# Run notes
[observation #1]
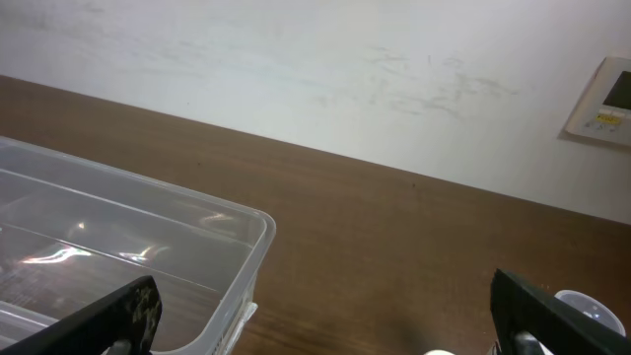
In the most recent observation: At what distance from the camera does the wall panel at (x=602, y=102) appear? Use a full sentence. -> The image puts the wall panel at (x=602, y=102) at a depth of 50.6 cm.
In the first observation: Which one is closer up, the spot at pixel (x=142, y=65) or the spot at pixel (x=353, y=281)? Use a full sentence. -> The nearer to the camera, of the spot at pixel (x=142, y=65) and the spot at pixel (x=353, y=281), is the spot at pixel (x=353, y=281).
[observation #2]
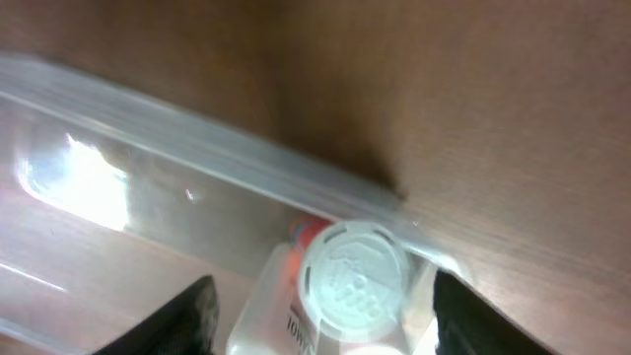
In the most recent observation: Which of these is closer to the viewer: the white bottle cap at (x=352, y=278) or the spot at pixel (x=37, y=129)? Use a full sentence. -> Out of the white bottle cap at (x=352, y=278) and the spot at pixel (x=37, y=129), closest to the camera is the white bottle cap at (x=352, y=278).
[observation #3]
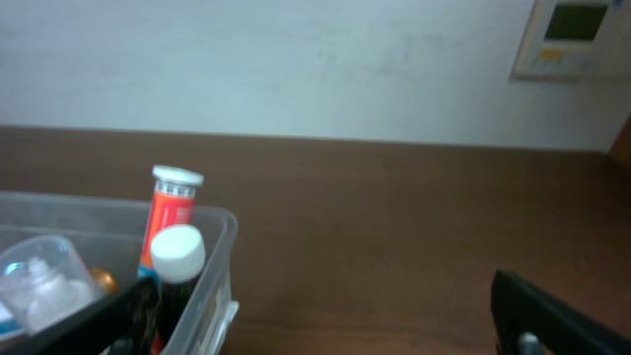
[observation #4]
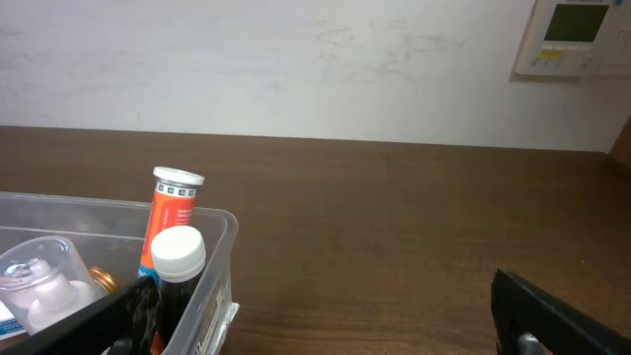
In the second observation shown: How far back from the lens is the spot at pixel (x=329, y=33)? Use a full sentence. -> From where the picture was taken, the spot at pixel (x=329, y=33) is about 20.8 cm away.
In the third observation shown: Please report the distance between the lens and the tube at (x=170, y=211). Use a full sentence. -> From where the picture was taken, the tube at (x=170, y=211) is about 21.5 cm away.
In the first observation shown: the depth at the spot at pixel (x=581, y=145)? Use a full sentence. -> The spot at pixel (x=581, y=145) lies at roughly 55.0 cm from the camera.
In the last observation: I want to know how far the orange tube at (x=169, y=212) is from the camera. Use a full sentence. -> Relative to the camera, the orange tube at (x=169, y=212) sits at a depth of 21.4 cm.
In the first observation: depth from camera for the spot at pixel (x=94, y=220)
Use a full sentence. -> The distance between the lens and the spot at pixel (x=94, y=220) is 29.4 cm.
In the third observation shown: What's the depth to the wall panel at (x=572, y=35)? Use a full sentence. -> From where the picture was taken, the wall panel at (x=572, y=35) is about 51.5 cm away.
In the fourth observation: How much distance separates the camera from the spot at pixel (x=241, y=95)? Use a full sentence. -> The z-distance from the camera to the spot at pixel (x=241, y=95) is 59.1 cm.
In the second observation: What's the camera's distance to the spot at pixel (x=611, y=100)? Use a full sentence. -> As far as I can tell, the spot at pixel (x=611, y=100) is 19.8 cm from the camera.
